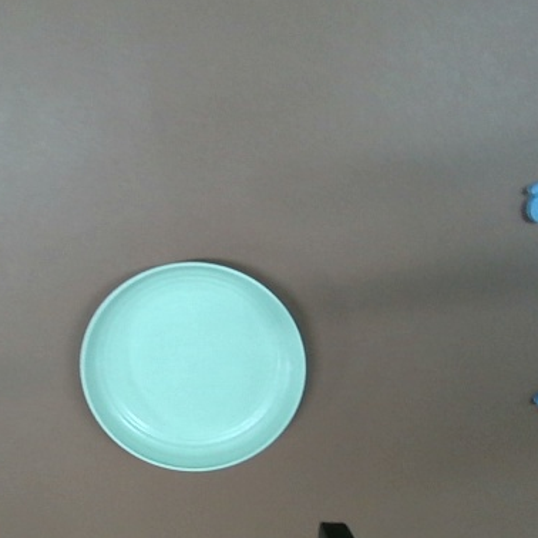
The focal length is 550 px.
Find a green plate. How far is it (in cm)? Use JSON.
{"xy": [194, 362], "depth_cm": 51.1}
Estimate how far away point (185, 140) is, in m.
0.45
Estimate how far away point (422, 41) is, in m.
0.43
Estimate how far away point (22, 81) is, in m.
0.44
